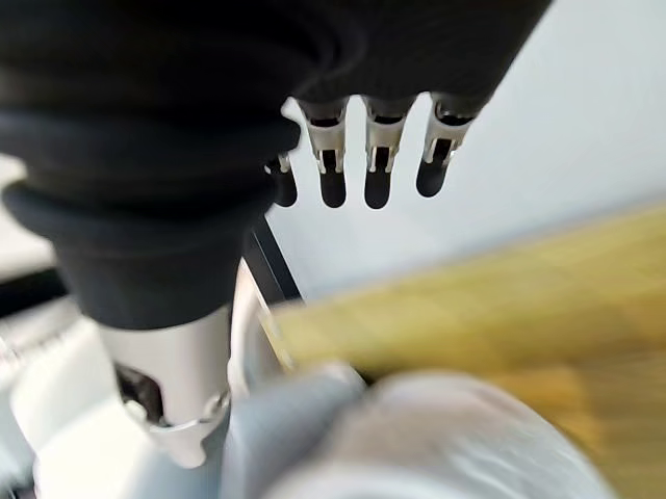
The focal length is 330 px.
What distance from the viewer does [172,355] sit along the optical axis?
0.246 feet

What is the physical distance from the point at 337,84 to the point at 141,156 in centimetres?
4.2

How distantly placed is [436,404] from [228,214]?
0.134 meters

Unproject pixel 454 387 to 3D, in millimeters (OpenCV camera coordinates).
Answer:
(65, 59, 158)

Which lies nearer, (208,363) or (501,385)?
(208,363)

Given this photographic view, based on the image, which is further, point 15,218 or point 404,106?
point 404,106

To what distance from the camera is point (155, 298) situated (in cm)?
6.3

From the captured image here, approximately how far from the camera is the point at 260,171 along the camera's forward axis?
0.061 metres

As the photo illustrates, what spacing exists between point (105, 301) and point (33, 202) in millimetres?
21

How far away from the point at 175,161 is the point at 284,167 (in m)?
0.100

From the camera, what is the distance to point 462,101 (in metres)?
0.084

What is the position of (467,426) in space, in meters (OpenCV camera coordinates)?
(0.060, 0.065, 0.131)

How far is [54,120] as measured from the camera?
42 mm

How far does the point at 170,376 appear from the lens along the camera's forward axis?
0.079 metres

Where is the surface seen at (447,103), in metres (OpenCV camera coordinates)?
(0.035, -0.044, 0.088)

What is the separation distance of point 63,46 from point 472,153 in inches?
8.34

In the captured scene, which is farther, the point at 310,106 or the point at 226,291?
the point at 310,106

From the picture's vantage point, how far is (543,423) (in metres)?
0.131

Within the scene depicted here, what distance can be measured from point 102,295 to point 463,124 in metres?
0.112

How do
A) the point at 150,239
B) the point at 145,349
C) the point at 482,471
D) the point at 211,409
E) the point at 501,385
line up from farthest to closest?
the point at 501,385 → the point at 482,471 → the point at 211,409 → the point at 145,349 → the point at 150,239

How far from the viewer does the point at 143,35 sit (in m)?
0.040

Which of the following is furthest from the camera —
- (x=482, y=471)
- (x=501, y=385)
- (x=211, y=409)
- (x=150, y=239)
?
(x=501, y=385)

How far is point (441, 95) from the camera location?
0.268ft
